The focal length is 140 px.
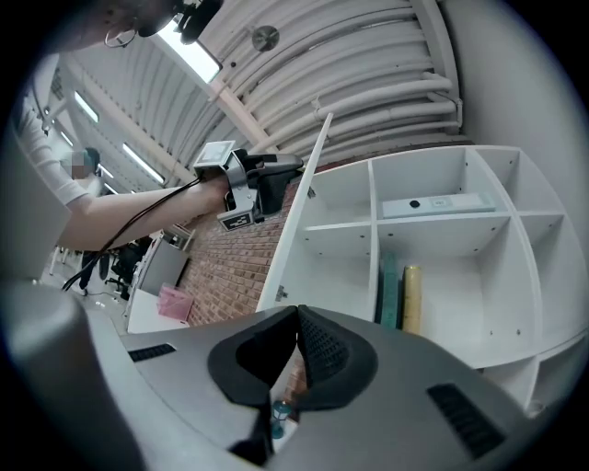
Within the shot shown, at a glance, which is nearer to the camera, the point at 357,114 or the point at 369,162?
the point at 369,162

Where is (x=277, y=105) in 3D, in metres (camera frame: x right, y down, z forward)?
(-0.206, -1.476, 1.248)

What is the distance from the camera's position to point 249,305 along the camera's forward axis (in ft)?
2.977

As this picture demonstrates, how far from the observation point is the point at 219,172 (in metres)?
0.208

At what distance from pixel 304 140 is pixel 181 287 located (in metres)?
2.925

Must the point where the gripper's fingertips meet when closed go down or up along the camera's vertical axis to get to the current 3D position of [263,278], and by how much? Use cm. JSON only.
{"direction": "down", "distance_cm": 27.2}

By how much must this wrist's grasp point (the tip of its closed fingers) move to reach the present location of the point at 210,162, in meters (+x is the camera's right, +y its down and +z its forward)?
(-0.132, -0.170, 0.085)

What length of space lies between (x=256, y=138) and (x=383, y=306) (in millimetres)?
1942

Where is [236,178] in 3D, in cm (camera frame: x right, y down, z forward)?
(-9.1, -8.6, 19.5)

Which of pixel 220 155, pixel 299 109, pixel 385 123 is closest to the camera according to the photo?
pixel 220 155

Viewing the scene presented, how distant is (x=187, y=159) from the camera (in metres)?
2.321

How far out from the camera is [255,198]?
204 mm

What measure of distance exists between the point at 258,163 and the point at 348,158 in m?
1.343

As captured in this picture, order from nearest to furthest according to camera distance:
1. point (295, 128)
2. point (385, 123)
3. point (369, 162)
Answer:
point (369, 162)
point (385, 123)
point (295, 128)

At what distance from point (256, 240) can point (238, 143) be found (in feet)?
5.348

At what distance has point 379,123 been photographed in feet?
2.720

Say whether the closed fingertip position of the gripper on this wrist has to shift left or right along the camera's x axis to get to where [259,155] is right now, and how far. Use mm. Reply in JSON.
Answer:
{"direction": "left", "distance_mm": 54}

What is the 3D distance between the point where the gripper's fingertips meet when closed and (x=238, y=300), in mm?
1108

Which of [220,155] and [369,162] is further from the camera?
[369,162]

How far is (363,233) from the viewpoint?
1.381 feet

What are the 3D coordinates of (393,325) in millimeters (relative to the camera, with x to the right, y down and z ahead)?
(249, 232, 271)

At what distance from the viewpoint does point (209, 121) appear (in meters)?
1.544

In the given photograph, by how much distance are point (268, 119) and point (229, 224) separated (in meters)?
1.846

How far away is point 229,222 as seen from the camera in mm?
209

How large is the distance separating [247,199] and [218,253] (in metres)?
1.770

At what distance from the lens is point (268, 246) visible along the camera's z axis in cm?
113.9
